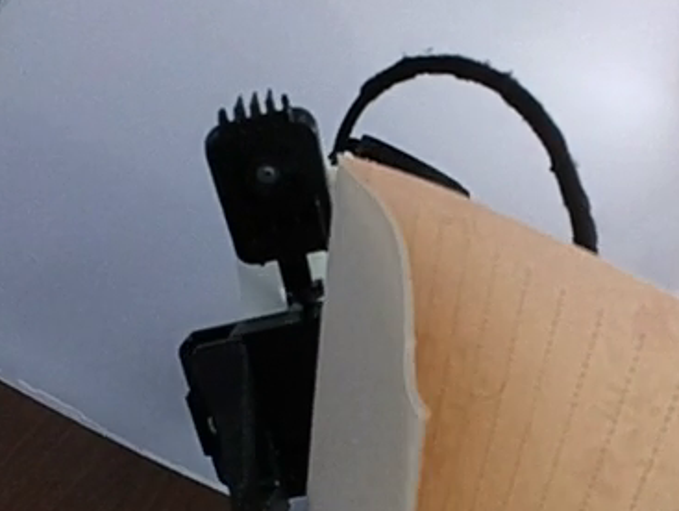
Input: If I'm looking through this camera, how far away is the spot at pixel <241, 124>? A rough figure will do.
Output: 19 centimetres
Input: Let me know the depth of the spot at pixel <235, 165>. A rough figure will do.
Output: 20 centimetres
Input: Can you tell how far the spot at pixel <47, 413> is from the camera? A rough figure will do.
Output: 71 centimetres
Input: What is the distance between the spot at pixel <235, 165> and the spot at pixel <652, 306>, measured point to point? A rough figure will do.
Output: 14 centimetres
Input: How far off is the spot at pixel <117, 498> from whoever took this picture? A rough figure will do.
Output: 62 centimetres
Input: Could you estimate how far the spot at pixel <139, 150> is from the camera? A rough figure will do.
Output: 74 centimetres
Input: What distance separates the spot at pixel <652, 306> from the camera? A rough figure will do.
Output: 10 centimetres
